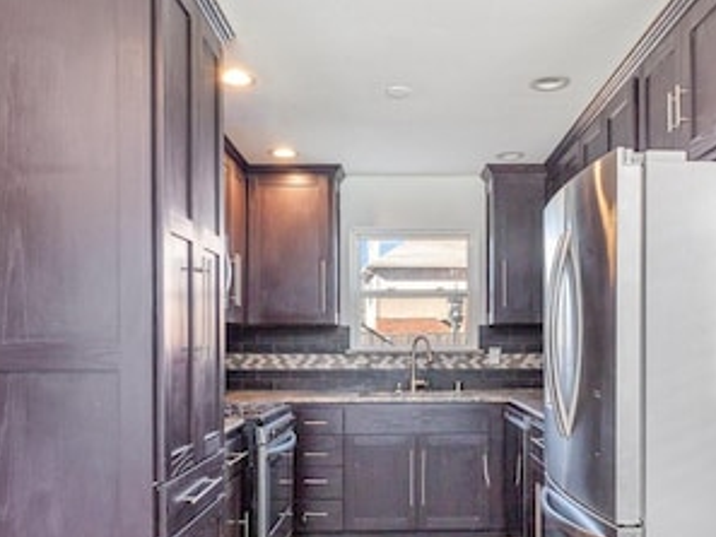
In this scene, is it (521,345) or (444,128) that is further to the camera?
(521,345)

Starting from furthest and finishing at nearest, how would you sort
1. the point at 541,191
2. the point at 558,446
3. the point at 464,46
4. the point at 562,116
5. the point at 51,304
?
the point at 541,191
the point at 562,116
the point at 464,46
the point at 558,446
the point at 51,304

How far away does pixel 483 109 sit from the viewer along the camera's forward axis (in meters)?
3.68

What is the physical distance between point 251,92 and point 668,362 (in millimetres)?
2364

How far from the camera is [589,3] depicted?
8.36 feet

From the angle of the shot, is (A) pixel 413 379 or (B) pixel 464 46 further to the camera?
(A) pixel 413 379

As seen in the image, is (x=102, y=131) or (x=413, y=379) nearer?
(x=102, y=131)

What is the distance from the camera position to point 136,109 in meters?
2.06

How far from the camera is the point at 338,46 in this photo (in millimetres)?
2974

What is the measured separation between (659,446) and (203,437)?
4.73 feet

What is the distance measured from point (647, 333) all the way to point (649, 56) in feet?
4.39

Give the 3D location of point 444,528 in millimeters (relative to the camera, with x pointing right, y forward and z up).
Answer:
(536, 4190, -1591)

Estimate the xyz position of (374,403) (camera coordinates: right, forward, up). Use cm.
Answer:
(11, 425, -82)

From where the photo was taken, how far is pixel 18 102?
2076 mm

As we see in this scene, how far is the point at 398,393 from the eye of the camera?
14.7 ft

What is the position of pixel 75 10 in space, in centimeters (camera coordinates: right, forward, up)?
(-74, 209, 67)

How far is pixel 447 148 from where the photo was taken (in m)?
4.42

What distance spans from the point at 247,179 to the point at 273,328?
101 cm

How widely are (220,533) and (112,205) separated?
1.28 metres

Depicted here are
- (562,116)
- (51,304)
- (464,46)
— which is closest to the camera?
(51,304)

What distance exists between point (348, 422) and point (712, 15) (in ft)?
9.40

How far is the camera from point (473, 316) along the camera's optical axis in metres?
4.99

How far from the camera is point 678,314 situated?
192 cm
